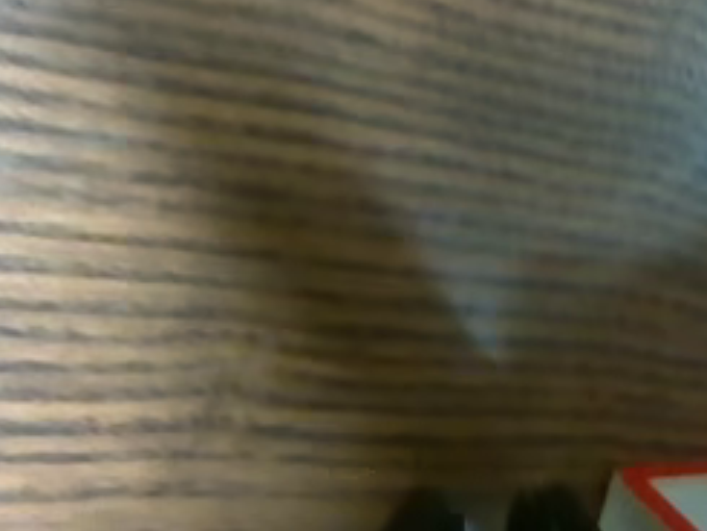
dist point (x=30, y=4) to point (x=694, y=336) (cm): 7
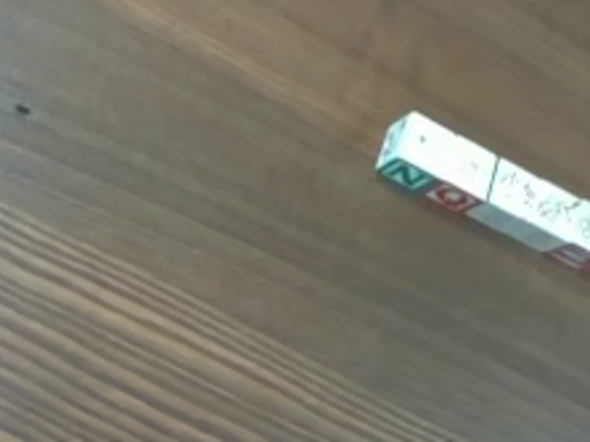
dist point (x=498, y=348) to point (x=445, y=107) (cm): 15
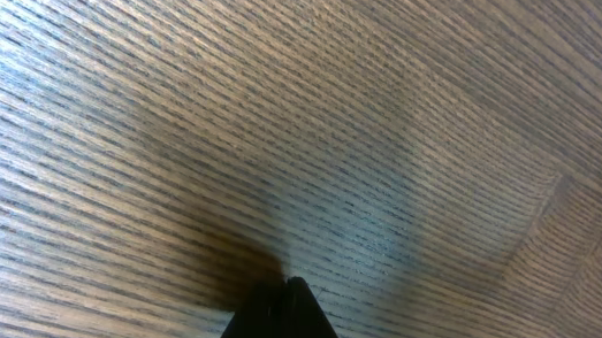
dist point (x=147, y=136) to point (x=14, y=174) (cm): 3
